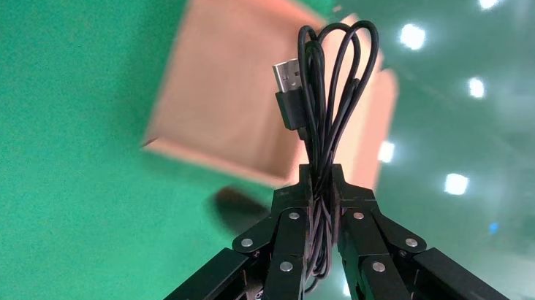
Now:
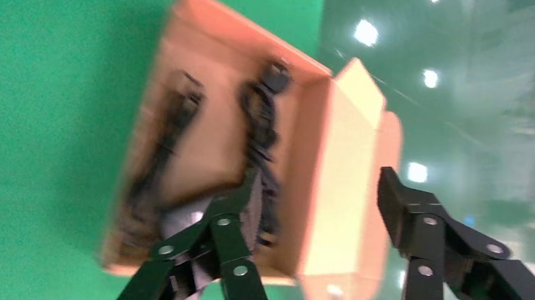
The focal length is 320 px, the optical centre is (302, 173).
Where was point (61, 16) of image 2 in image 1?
out of view
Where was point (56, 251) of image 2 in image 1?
[133, 131]
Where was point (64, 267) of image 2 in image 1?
[137, 143]
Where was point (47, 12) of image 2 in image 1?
out of view
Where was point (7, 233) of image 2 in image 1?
[106, 113]
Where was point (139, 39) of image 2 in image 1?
out of view
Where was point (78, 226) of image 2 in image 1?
[147, 117]
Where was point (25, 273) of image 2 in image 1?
[114, 141]
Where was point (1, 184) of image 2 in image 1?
[104, 79]
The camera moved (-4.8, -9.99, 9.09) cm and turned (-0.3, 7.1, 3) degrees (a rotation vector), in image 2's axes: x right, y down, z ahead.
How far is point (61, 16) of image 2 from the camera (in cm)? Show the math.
In image 1: out of view, so can't triangulate
Depth ≈ 24.5 cm
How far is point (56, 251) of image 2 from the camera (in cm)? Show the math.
In image 1: (133, 131)
Lens distortion: small
Corrected for the turn = (133, 131) rotated by (0.3, -7.1, -3) degrees = (76, 137)
Disparity in y = 137 - 251 = -114 px
Pixels from centre = 137 - 173 = -36 px
Depth = (focal length * move down - pixels from centre * move ahead) / disparity = (320 * (-9.99) - (-36) * 9.09) / (-114) = (-3196.8 - (-327.24)) / (-114) = -2869.56 / (-114) = 25.2 cm
